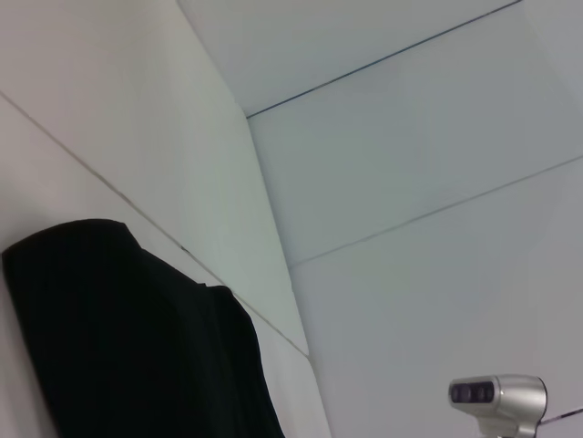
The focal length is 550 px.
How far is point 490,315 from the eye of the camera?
902mm

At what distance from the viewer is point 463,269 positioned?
0.95m

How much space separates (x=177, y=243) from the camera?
21.60 inches

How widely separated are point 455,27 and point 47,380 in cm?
109.9

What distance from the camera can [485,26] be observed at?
1140 millimetres

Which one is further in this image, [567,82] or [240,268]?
[567,82]

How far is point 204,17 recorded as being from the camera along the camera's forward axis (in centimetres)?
100.2

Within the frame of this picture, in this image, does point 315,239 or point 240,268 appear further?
point 315,239

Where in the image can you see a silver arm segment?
(496, 396)

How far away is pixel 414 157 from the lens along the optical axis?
1067 millimetres

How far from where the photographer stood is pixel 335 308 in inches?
39.05

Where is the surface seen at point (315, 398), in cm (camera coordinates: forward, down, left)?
(88.7, 27.9, -4.8)

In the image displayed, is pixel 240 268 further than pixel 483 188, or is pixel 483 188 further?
pixel 483 188

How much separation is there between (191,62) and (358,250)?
1.444 feet

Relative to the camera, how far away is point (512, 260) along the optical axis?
0.93 m

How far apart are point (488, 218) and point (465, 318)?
18.3 centimetres

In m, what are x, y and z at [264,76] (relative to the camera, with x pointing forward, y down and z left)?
(1.152, -0.303, 0.043)

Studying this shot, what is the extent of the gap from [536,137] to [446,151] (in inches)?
6.11
